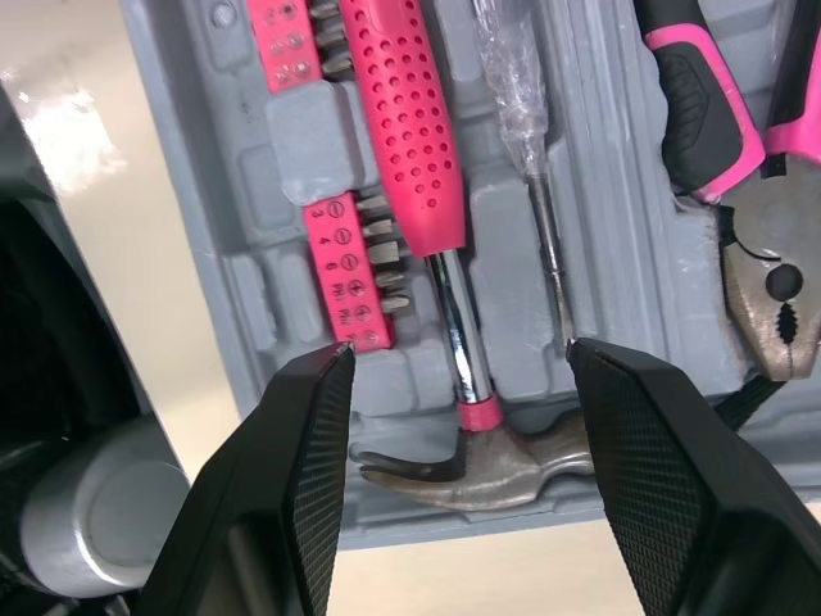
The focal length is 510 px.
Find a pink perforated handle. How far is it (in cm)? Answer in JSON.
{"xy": [391, 54], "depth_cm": 13.3}
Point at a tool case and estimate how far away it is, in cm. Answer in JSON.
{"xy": [254, 154], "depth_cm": 15.6}
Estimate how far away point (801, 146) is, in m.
0.126
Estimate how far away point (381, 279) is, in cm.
15.1
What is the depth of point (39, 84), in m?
0.166
